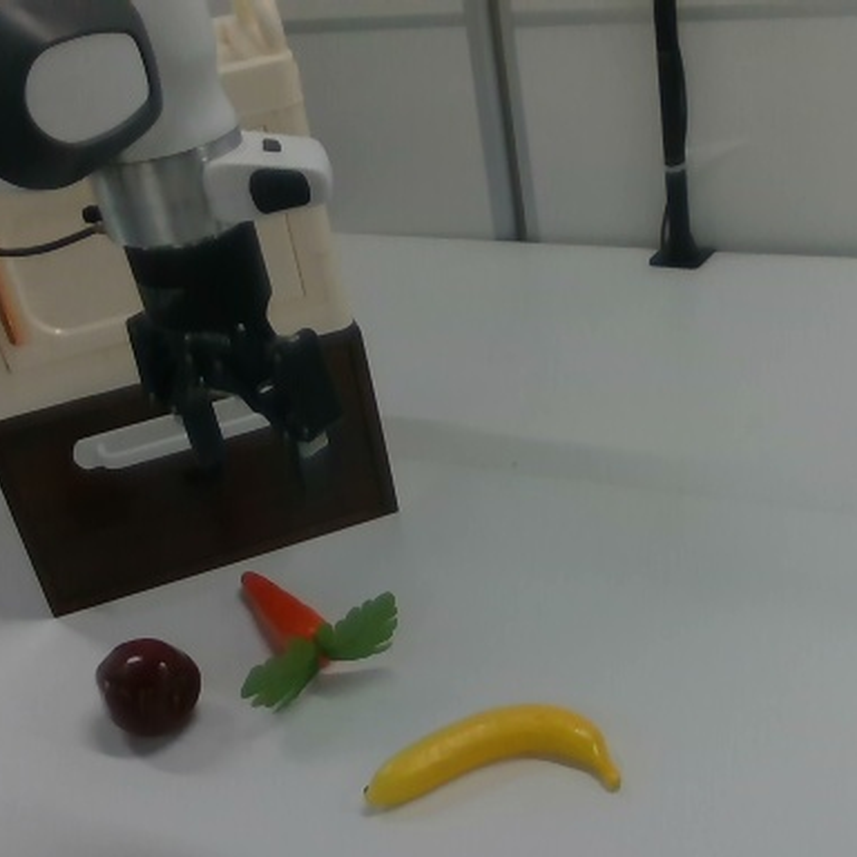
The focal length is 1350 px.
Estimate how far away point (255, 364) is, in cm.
79.6
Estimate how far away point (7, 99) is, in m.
0.618
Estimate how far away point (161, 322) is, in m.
0.780
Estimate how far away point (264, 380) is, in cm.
81.6
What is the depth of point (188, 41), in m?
0.700
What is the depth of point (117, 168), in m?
0.719
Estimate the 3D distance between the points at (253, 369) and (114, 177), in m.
0.134
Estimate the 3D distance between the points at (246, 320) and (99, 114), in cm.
16.0
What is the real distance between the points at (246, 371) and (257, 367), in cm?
1.0
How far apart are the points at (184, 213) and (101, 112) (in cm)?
8.8
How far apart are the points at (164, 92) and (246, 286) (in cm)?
11.9
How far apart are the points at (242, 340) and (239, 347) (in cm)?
0.6
